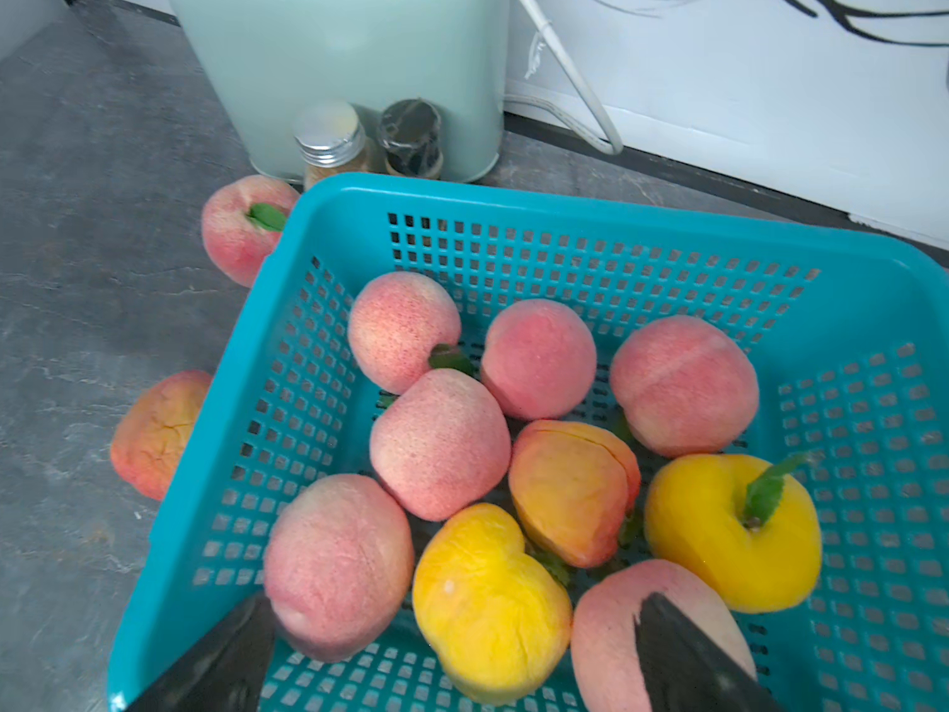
Where along the depth axis is the peaches @ (x=438, y=440), counting from the camera?
approx. 0.219 metres
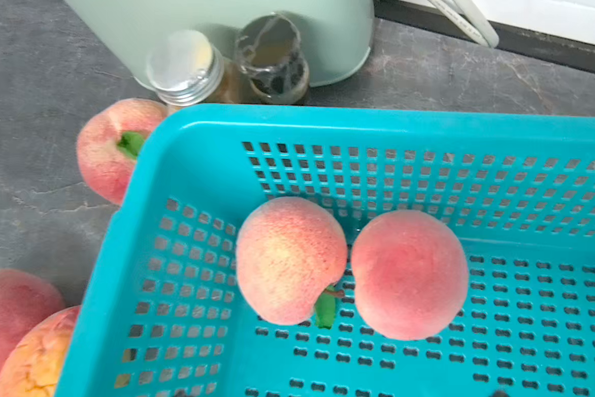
Where along the depth axis is the basket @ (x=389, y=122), counting from the camera?
approx. 0.179 metres
